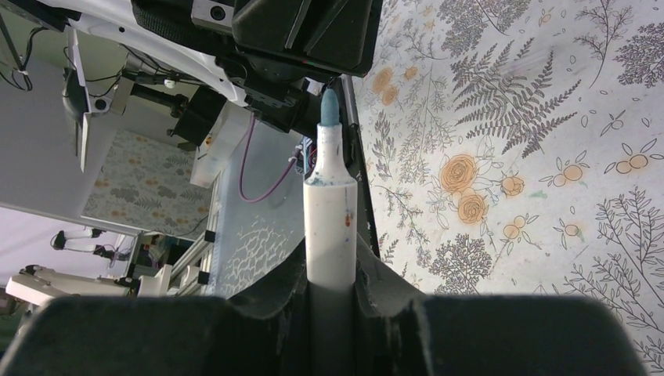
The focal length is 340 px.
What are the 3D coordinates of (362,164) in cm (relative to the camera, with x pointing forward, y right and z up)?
(46.0, 3.8, 3.8)

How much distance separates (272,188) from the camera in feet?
2.00

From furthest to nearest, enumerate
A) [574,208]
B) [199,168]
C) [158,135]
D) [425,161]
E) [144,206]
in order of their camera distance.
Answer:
[158,135] > [144,206] > [199,168] > [425,161] > [574,208]

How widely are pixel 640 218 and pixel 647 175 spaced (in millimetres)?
29

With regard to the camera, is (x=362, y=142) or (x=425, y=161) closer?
(x=425, y=161)

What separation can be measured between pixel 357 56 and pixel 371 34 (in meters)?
0.02

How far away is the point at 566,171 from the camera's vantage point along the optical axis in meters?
0.25

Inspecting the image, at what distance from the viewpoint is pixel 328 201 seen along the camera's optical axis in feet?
0.28

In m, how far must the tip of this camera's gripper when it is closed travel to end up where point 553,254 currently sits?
0.18

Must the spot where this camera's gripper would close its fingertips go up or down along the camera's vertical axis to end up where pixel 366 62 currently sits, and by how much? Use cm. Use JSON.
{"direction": "up", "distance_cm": 7.6}

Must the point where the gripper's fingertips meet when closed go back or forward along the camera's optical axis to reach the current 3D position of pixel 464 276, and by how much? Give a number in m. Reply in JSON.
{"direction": "forward", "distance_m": 0.138}

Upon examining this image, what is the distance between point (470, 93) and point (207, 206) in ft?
7.56

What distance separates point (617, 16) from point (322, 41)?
0.876 ft

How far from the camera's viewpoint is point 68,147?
204.1 centimetres

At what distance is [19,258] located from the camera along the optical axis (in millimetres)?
2561

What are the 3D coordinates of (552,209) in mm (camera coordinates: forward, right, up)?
(249, 161, -13)

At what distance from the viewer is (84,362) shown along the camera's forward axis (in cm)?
3.0

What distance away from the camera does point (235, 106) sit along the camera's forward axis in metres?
0.86

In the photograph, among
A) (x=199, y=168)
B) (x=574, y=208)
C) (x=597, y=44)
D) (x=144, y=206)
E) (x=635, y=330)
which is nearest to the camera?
(x=635, y=330)

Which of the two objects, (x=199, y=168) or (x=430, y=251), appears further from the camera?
(x=199, y=168)

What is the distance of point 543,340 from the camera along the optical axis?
0.102 ft

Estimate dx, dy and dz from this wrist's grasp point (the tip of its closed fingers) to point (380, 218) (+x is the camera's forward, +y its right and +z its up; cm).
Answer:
(24.3, 5.3, -1.2)

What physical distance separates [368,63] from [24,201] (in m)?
2.35

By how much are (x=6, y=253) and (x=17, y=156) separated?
3.876 ft

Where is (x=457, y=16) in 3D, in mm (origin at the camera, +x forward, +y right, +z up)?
(400, 146, 209)

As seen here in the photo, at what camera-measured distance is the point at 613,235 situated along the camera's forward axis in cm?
21.5

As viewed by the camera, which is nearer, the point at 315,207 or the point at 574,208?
the point at 315,207
